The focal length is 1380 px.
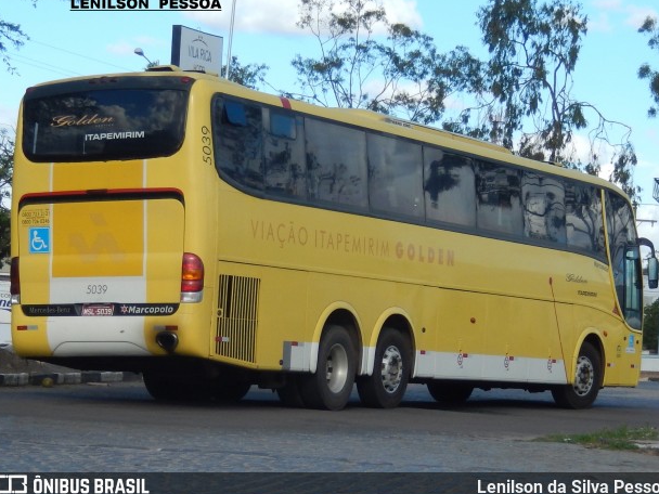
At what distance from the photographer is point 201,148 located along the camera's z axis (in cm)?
1485

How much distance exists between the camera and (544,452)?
11.8m

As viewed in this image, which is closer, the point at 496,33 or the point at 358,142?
the point at 358,142

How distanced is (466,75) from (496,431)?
40678 millimetres

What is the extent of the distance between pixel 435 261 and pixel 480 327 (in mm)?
1557

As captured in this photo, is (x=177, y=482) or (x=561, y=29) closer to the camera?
(x=177, y=482)

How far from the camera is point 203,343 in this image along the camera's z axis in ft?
48.3

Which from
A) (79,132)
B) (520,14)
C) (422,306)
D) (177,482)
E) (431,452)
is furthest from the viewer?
(520,14)

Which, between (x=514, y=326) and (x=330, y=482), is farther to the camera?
(x=514, y=326)

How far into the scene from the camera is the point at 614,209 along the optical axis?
23008mm

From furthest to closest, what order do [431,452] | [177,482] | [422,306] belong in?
[422,306] → [431,452] → [177,482]

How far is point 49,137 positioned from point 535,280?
8238 millimetres

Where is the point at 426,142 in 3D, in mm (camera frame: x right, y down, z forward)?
(1312, -1415, 18685)

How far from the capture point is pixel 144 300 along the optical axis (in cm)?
1497

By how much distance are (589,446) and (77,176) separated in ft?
21.3

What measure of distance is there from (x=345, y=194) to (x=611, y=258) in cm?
740

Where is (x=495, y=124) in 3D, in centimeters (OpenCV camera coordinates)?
(645, -477, 5352)

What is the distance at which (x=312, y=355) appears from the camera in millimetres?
16297

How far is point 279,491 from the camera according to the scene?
27.6 ft

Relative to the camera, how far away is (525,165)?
20730mm

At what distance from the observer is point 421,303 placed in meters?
18.4

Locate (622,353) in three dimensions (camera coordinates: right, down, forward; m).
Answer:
(4.85, 1.76, 22.82)

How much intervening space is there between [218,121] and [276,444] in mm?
4881
